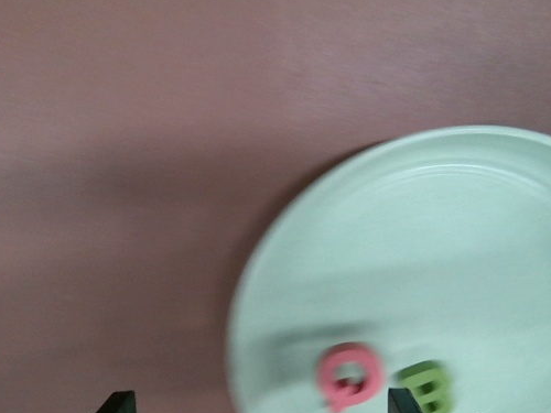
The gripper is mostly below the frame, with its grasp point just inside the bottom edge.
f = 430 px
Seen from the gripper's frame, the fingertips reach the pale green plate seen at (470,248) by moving 9.6cm right, 5.2cm up and 4.2cm forward.
